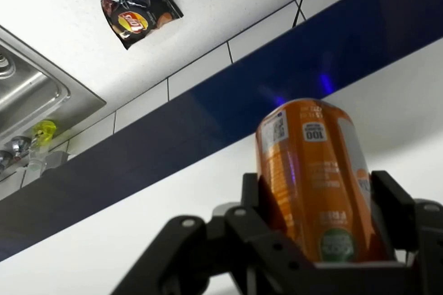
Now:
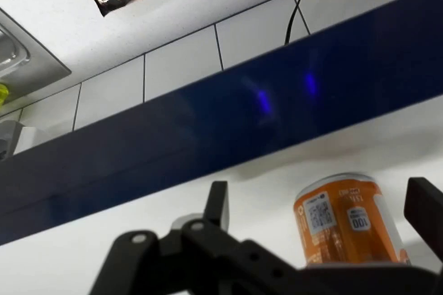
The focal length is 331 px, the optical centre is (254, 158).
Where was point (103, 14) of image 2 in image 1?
[127, 48]
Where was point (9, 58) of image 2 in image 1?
[54, 97]
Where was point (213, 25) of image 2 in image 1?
[225, 43]
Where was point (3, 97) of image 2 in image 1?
[52, 132]
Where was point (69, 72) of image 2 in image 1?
[104, 103]
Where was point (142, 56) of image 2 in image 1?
[165, 80]
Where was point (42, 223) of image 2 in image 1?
[70, 220]
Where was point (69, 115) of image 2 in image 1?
hidden
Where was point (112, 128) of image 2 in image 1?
[119, 140]
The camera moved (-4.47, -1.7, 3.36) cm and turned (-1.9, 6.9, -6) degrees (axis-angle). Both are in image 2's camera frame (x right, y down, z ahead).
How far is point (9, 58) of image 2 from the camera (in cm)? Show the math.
Match in image 1: (54, 97)
Lens distortion: small
Corrected for the turn = (54, 97) rotated by (1.9, -6.9, 6) degrees = (2, 55)
Parallax in x = 2 - 9 = -7 px, too small to triangulate
Depth by eye: about 81.4 cm
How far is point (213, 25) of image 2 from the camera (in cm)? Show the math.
Match in image 1: (225, 43)
Lens distortion: small
Corrected for the turn = (225, 43) rotated by (1.9, -6.9, 6) degrees = (197, 24)
Parallax in x = 197 - 213 = -16 px
Pixels from centre = 197 - 254 = -57 px
Depth = (focal length * move right - pixels from centre * move ahead) / parallax = (331 * (-4.47) - (-57) * 3.36) / (-16) = (-1479.57 - (-191.52)) / (-16) = -1288.05 / (-16) = 80.5 cm
